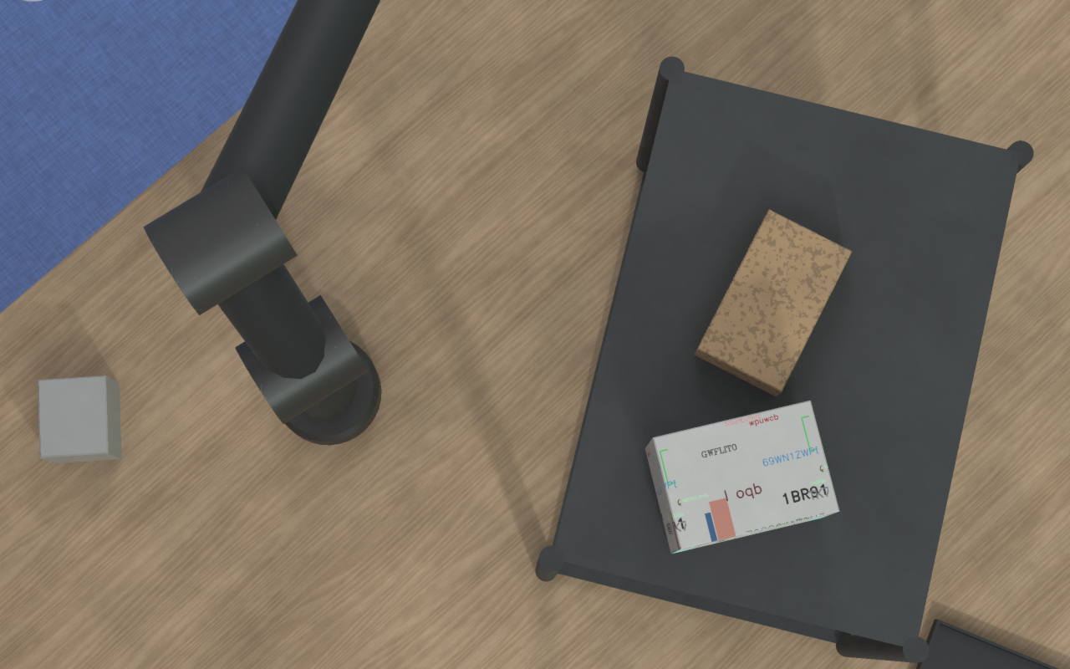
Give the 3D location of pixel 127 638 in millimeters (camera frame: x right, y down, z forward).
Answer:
(-319, 238, 1434)

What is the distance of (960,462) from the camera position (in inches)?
57.54

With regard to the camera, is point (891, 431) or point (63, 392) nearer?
point (891, 431)

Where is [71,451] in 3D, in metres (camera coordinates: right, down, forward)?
(-0.356, 0.089, 1.406)

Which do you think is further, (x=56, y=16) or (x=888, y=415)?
(x=56, y=16)

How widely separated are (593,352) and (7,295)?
3.423 feet

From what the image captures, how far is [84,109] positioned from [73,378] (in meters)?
0.950

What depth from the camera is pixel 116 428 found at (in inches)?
56.81

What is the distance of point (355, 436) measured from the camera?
1449 mm

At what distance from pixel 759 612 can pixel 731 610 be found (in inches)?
0.85

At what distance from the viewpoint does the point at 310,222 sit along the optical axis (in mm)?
1488

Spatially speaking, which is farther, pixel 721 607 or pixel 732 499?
pixel 721 607

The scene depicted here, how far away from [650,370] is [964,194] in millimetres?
244

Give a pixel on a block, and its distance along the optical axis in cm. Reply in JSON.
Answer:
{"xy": [79, 419], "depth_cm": 141.0}

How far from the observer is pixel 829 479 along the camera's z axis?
1132 mm

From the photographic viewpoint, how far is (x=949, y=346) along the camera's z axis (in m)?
1.219

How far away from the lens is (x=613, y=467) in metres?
1.204

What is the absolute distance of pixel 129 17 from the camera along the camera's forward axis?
7.571 feet
